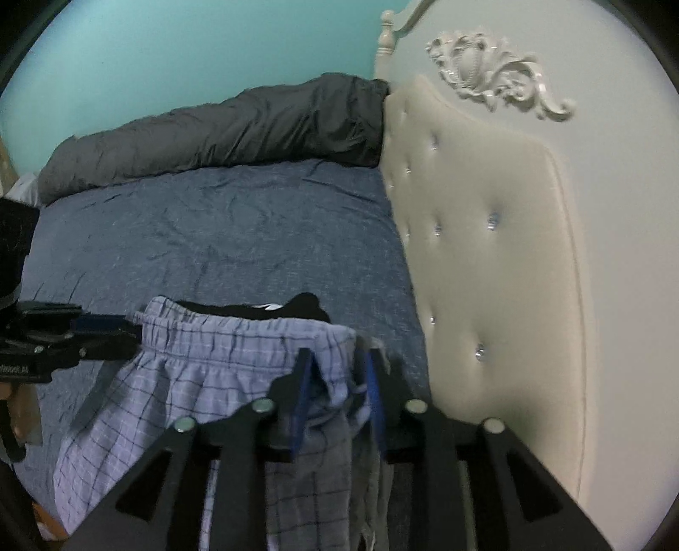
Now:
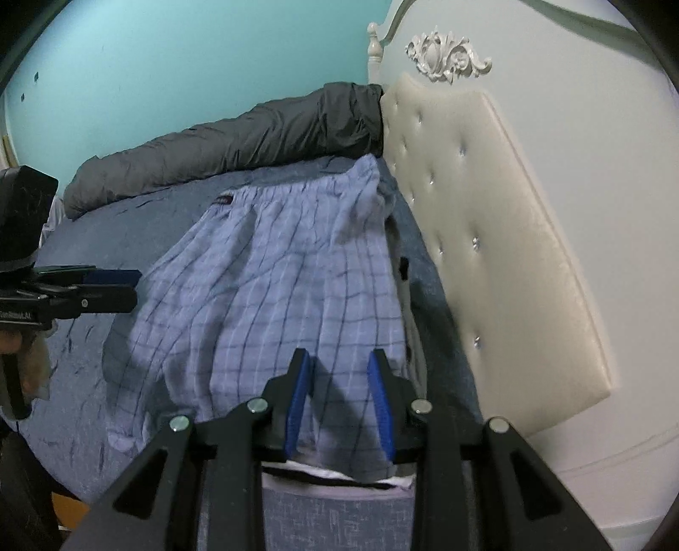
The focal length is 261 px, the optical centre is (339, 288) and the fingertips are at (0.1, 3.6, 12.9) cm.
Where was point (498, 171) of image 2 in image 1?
[541, 289]
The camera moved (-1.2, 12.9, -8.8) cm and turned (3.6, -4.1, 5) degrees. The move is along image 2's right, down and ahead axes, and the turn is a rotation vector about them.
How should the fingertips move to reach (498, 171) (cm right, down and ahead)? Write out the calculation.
Same point in image 1: (541, 289)
Lens distortion: too large to triangulate
Depth ≈ 23.3 cm
Right of the camera ≈ 18.0 cm
Down from the camera ≈ -13.4 cm
From the fingertips = (right, down, depth) - fingertips = (18.0, -13.4, 23.3) - (0.1, 3.6, 12.9) = (17.9, -17.0, 10.4) cm
Between the fingers? no
